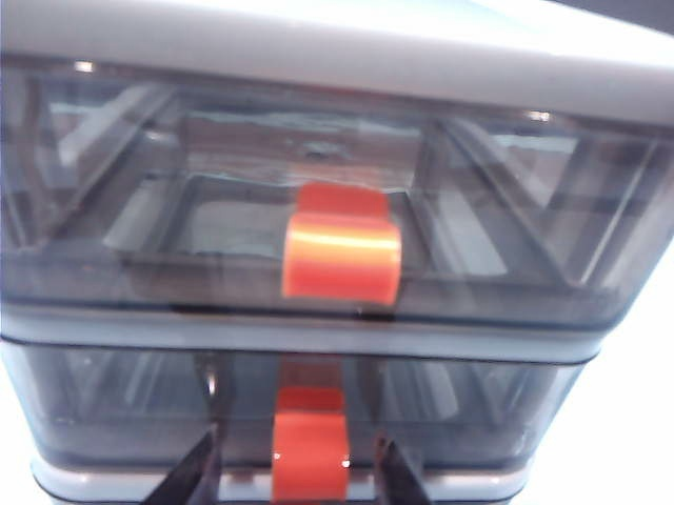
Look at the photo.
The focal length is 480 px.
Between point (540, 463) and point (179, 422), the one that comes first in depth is point (179, 422).
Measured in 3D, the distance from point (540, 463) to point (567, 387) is 108 millimeters.
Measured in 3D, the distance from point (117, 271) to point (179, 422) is 40 millimeters.
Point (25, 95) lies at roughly 61 millimeters from the camera.
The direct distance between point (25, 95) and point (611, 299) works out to 102 millimeters.
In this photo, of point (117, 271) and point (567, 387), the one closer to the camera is point (117, 271).
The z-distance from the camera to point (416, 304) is 87 millimeters.
